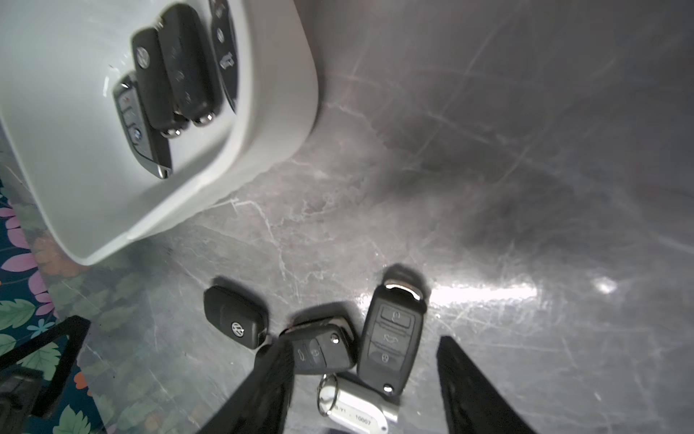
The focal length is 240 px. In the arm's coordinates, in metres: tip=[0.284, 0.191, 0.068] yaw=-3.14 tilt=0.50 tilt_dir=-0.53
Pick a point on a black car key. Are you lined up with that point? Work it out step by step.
Black car key: at (391, 335)
Going straight down, the gripper lands at: (397, 286)
Error right in the image ≈ 0.000 m
Error up in the image ≈ -0.026 m
Image right, in the arm's axes = (cos(yaw), sin(yaw)) = (cos(-3.14), sin(-3.14)) = (-1.000, -0.002)
Image up, in the arm's axes = (-sin(yaw), cos(yaw)) = (0.002, -1.000)
Move = error right × image right + error up × image up = 0.000 × (-1.000, -0.002) + (-0.026) × (0.002, -1.000) = (0.000, 0.026) m
Target = tip + move = (0.284, 0.191) + (0.000, 0.026) = (0.284, 0.217) m
Distance to move = √(0.000² + 0.026²) = 0.026 m
Lined up (within 0.02 m)? 0.026 ≥ 0.02, so no
